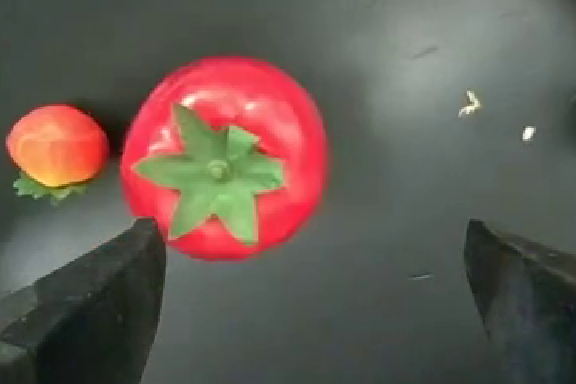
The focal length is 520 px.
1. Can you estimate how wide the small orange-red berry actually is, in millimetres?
About 32 mm.
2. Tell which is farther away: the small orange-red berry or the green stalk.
The small orange-red berry, by depth.
